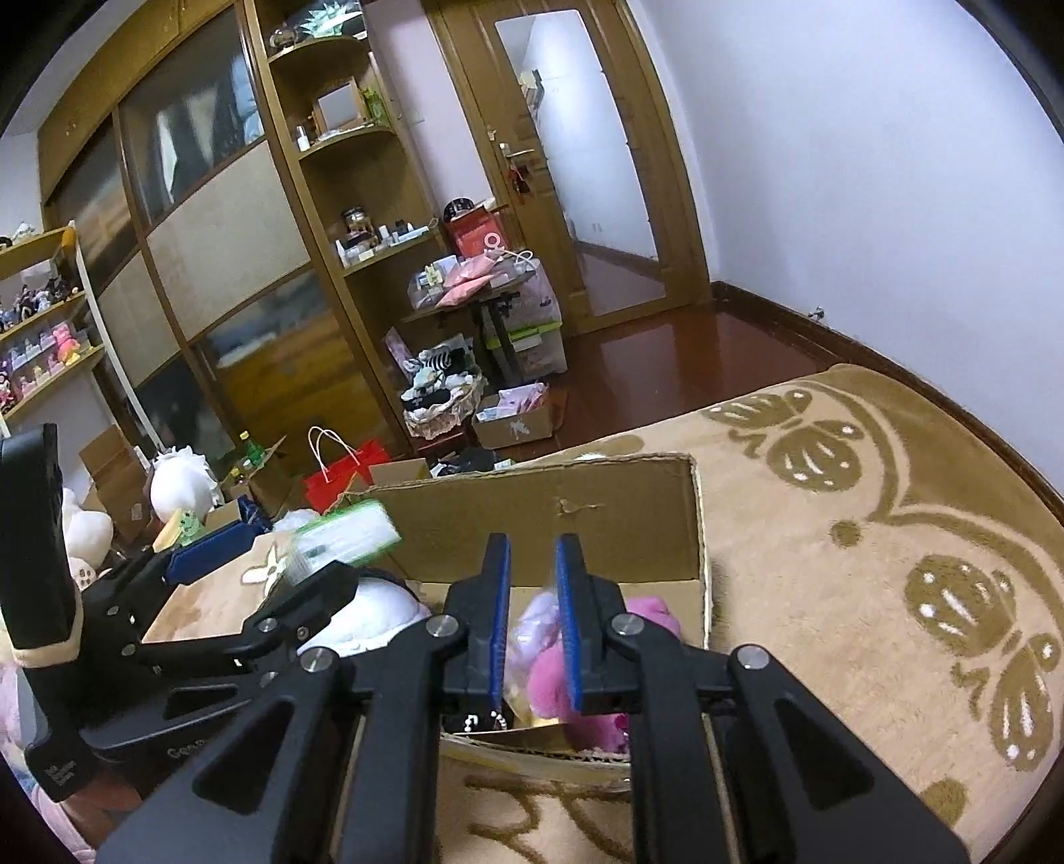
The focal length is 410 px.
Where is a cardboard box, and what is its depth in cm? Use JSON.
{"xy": [526, 427], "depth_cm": 124.7}
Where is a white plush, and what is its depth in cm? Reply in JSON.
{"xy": [183, 484], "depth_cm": 81.8}
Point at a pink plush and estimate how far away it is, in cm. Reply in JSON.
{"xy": [548, 697], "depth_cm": 13.4}
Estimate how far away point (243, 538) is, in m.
0.193
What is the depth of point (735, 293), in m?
1.708
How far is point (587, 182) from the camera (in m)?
1.610
